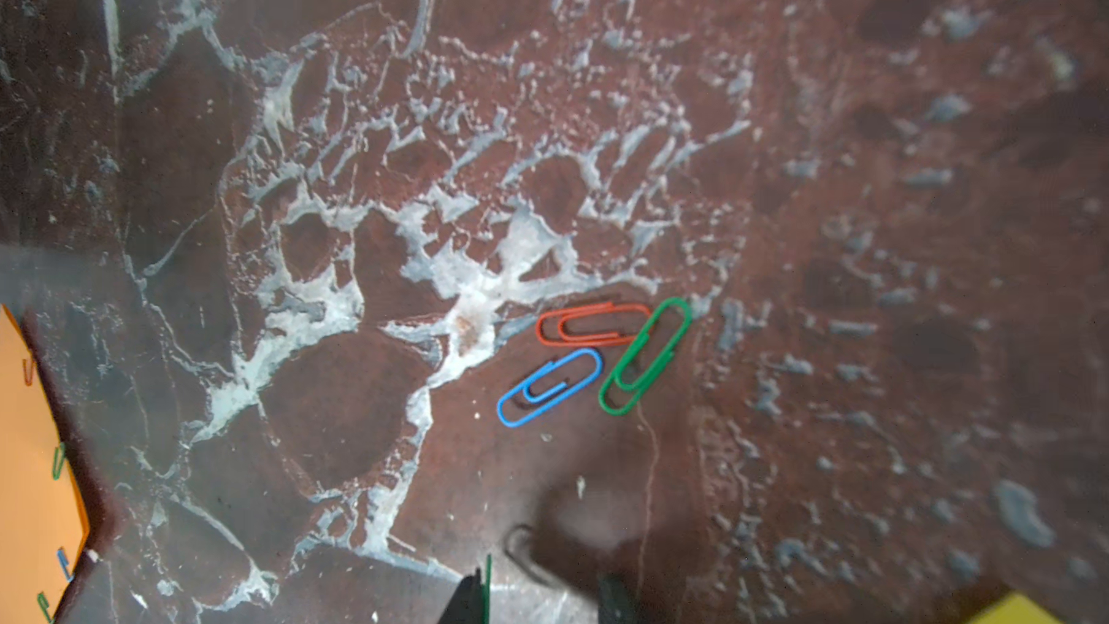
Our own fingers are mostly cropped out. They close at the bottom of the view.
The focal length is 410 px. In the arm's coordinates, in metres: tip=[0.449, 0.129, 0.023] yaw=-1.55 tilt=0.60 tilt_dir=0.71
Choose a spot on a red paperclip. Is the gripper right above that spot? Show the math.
Red paperclip: pixel (599, 338)
Where the gripper would land: (555, 578)
Offset right in the image ≈ 0.012 m
Offset up in the image ≈ 0.056 m
Image right, in the arm's axes = (cos(yaw), sin(yaw)) = (cos(-1.55), sin(-1.55)) = (0.021, -1.000)
Image up, in the arm's axes = (-sin(yaw), cos(yaw)) = (1.000, 0.021)
Move = offset right × image right + offset up × image up = 0.012 × (0.021, -1.000) + 0.056 × (1.000, 0.021) = (0.056, -0.011) m
Goal = tip + move = (0.449, 0.129) + (0.056, -0.011) = (0.505, 0.118) m
Distance to move = √(0.056² + (-0.011)²) = 0.057 m
Lined up (within 0.02 m)? 0.057 ≥ 0.02, so no
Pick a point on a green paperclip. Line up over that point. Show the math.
Green paperclip: pixel (640, 385)
Where the gripper would land: (555, 578)
Offset right in the image ≈ 0.022 m
Offset up in the image ≈ 0.047 m
Image right, in the arm's axes = (cos(yaw), sin(yaw)) = (cos(-1.55), sin(-1.55)) = (0.021, -1.000)
Image up, in the arm's axes = (-sin(yaw), cos(yaw)) = (1.000, 0.021)
Move = offset right × image right + offset up × image up = 0.022 × (0.021, -1.000) + 0.047 × (1.000, 0.021) = (0.047, -0.021) m
Goal = tip + move = (0.449, 0.129) + (0.047, -0.021) = (0.496, 0.108) m
Distance to move = √(0.047² + (-0.021)²) = 0.051 m
Already lined up (within 0.02 m)? 0.051 ≥ 0.02, so no
